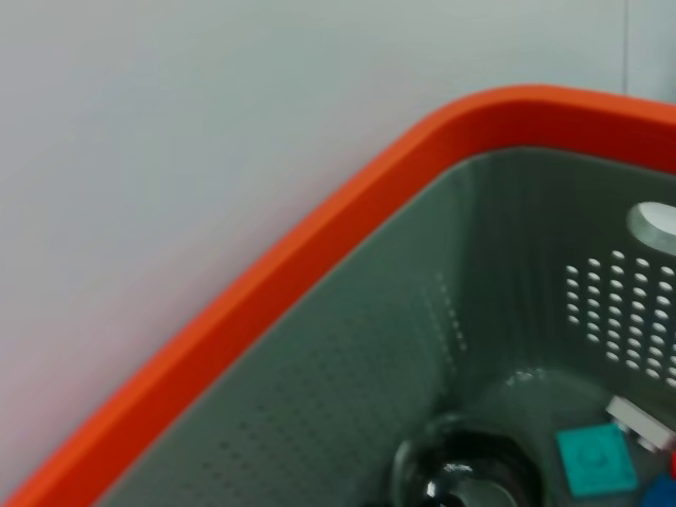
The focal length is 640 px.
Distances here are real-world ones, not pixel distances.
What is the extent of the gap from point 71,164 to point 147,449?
0.338 ft

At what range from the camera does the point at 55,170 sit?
0.195 metres

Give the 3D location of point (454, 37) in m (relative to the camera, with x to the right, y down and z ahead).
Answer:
(0.053, -0.096, 0.281)

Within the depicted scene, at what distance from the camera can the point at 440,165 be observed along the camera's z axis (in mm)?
262

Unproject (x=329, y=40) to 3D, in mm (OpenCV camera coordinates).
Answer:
(-1, -80, 238)

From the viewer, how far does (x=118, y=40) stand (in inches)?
7.45

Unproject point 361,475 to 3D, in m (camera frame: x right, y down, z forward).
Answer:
(0.016, 0.113, 0.335)

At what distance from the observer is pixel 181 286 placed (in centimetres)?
24.3

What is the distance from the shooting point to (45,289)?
21.0 centimetres

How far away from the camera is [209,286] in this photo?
25.2cm

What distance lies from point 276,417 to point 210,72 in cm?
14.1

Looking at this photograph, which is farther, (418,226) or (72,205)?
(418,226)

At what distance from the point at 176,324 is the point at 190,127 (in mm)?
78

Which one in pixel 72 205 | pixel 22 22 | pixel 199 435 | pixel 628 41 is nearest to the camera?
pixel 22 22

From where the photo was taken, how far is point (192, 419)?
0.238m

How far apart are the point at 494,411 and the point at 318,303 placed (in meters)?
0.165

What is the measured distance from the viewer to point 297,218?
0.264m

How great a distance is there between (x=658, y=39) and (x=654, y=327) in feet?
0.719

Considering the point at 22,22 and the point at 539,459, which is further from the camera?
the point at 539,459

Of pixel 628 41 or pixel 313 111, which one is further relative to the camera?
pixel 628 41

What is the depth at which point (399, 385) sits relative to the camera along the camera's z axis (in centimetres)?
32.0

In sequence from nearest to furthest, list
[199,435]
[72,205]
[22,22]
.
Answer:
[22,22] < [72,205] < [199,435]

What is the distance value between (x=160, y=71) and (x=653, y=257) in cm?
20.0
